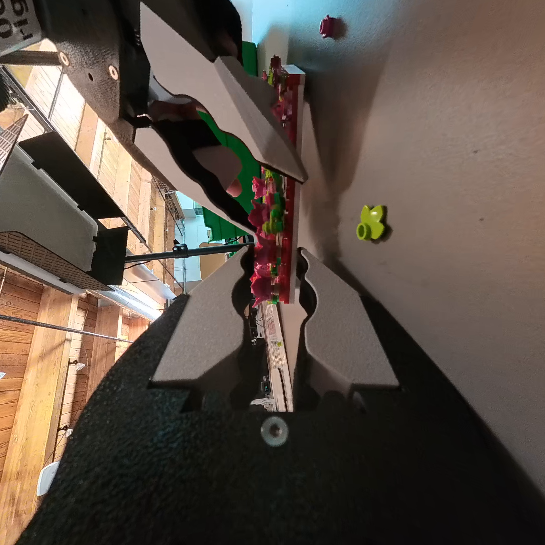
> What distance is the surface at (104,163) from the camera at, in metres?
4.96m.
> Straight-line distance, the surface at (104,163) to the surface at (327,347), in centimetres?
657cm.
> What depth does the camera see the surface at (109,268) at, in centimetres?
57cm.
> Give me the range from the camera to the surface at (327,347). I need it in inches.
3in.
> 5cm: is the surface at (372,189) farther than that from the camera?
Yes.
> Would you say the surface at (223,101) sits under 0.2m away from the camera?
Yes.
